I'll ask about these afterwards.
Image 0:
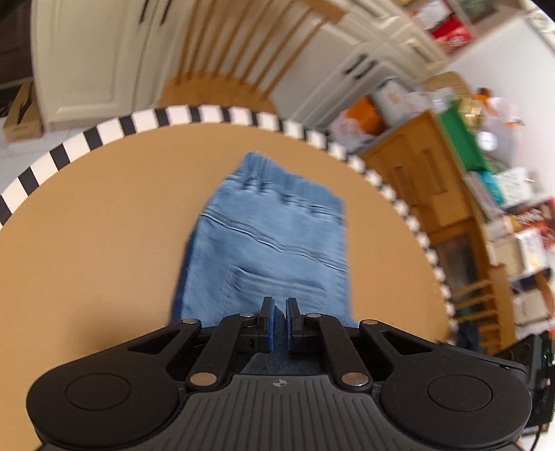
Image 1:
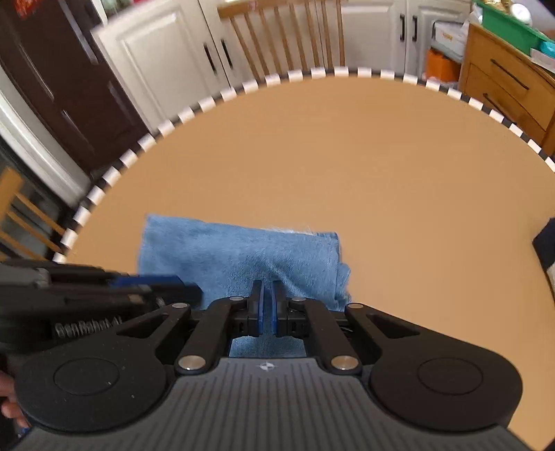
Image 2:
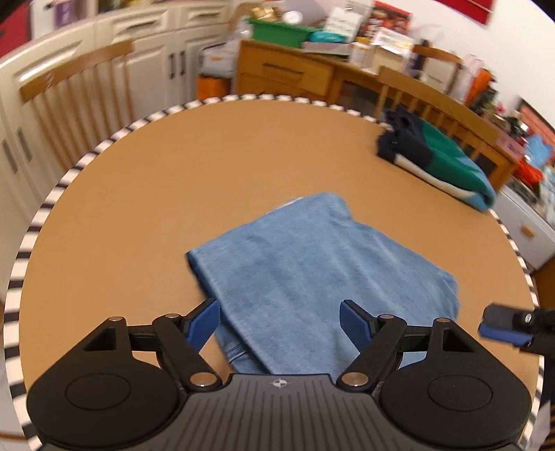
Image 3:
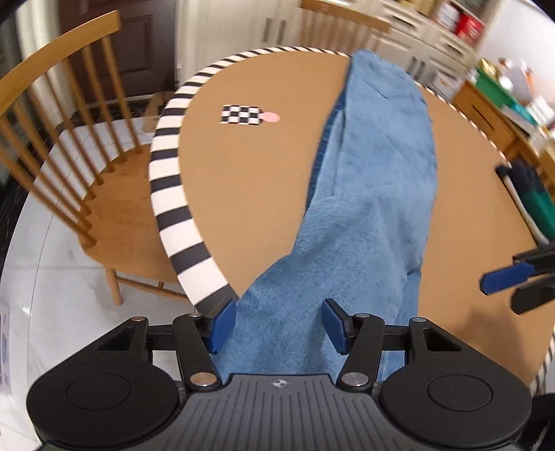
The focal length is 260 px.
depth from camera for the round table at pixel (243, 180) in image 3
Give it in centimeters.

27.3

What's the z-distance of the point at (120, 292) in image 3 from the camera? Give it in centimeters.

89.0

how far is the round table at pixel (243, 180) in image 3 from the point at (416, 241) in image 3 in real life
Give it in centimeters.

19.3

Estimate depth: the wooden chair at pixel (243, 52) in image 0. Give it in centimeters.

70.5

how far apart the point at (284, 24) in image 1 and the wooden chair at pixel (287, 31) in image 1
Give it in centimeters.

3.6

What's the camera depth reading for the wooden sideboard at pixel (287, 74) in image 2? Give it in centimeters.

90.3

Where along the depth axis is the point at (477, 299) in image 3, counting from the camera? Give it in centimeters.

25.4

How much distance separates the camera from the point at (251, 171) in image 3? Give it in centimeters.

28.3

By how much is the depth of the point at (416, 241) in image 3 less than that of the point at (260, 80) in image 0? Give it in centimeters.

59.5

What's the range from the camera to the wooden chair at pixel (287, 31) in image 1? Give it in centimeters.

79.6

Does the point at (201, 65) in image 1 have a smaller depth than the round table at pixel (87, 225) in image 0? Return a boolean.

False

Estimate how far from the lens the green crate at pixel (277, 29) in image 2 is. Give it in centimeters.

77.3

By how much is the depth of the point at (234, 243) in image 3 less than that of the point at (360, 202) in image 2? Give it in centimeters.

14.0

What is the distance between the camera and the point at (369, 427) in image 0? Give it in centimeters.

4.2

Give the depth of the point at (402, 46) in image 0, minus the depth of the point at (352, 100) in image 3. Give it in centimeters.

49.4

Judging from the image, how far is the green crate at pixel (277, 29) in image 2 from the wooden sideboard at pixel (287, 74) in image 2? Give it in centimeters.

21.1

